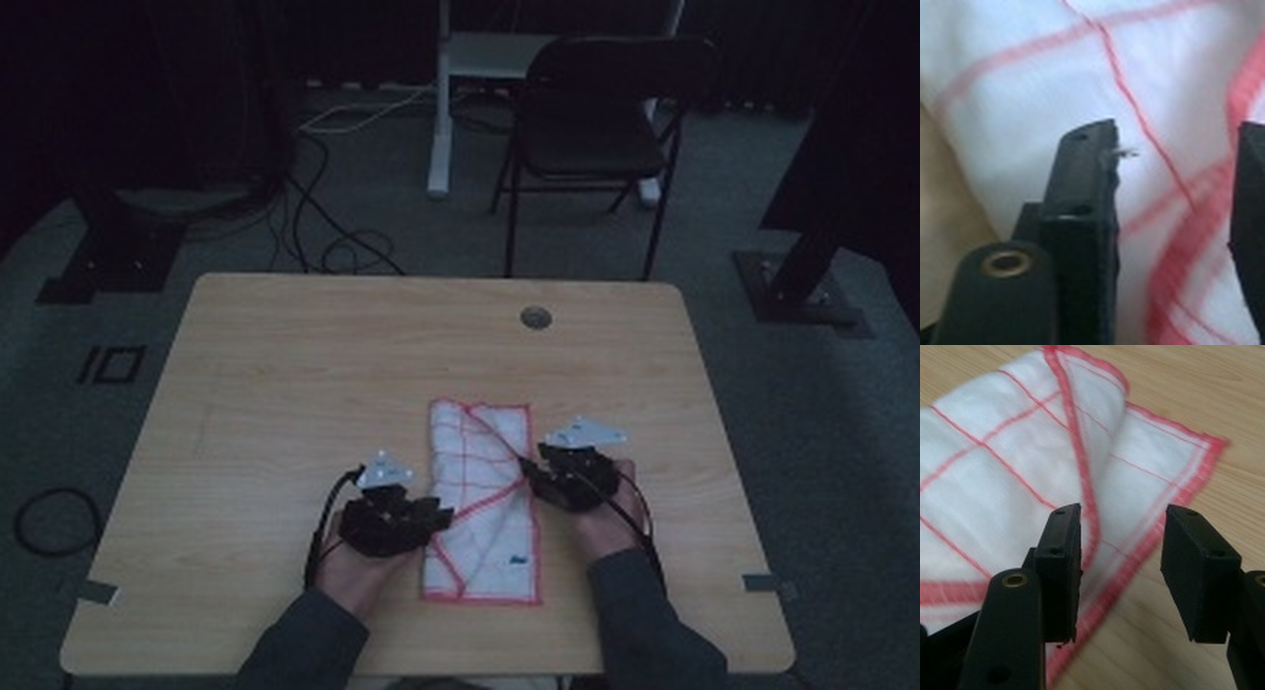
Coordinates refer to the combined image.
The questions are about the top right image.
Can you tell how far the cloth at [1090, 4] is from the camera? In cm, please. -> 15.1
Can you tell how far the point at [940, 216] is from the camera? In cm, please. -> 13.0
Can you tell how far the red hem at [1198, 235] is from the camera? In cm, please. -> 11.7
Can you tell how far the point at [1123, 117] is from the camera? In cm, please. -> 12.9
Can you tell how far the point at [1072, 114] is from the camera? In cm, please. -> 12.0
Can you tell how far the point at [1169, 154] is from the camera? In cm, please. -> 12.9
